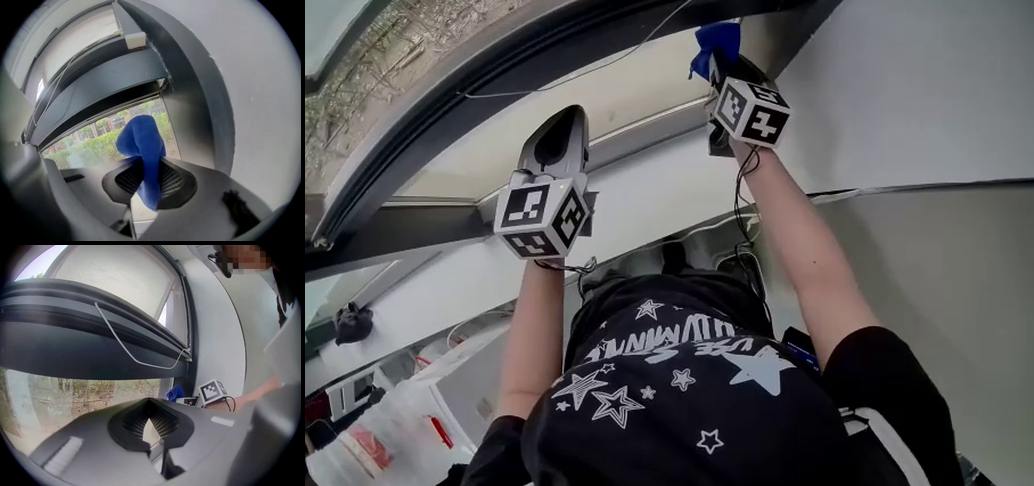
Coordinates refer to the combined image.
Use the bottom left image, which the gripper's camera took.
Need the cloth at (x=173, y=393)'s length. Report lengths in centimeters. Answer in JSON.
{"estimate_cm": 8.0}

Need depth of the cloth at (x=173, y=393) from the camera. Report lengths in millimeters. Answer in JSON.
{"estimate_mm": 294}

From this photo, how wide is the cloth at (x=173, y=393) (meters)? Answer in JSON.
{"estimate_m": 0.051}

